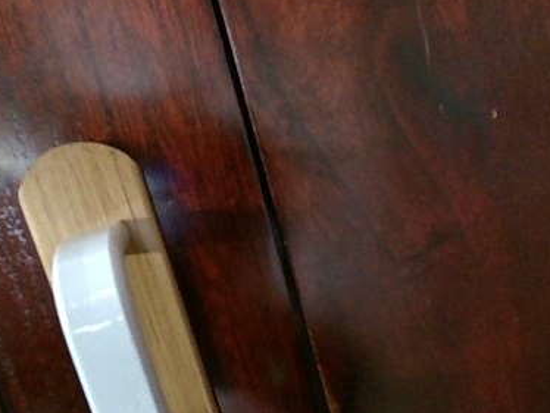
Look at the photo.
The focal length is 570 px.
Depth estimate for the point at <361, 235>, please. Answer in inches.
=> 5.7 in.
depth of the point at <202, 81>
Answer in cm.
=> 13.6 cm.
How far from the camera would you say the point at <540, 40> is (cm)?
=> 14.5 cm.
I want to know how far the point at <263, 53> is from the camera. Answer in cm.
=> 13.6 cm.
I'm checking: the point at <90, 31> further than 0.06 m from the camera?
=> Yes.
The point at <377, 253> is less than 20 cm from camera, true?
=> Yes.
